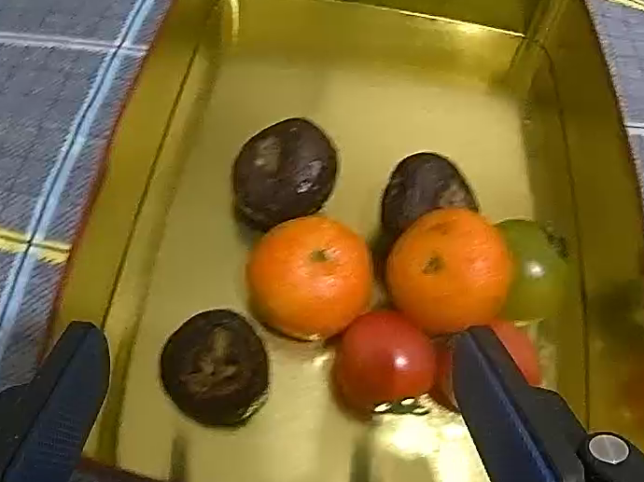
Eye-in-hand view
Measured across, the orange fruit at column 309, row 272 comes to 3.9 centimetres.
